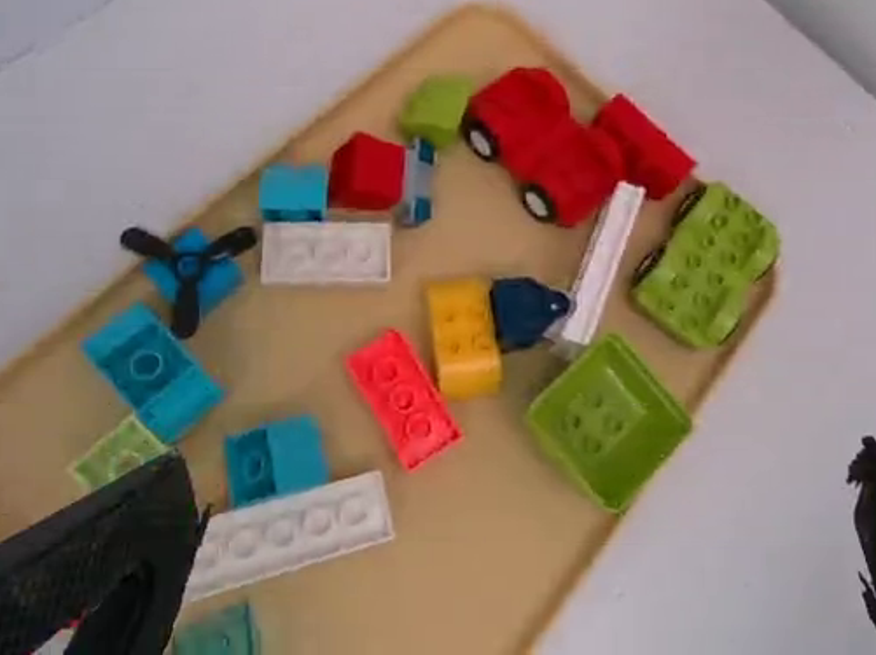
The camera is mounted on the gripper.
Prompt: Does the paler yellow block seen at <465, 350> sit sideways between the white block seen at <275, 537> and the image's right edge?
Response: yes

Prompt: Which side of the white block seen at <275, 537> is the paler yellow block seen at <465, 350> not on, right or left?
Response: left

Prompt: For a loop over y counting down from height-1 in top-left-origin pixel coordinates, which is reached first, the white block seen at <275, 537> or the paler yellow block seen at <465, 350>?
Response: the white block

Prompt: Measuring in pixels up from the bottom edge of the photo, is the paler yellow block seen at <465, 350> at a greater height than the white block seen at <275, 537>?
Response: yes

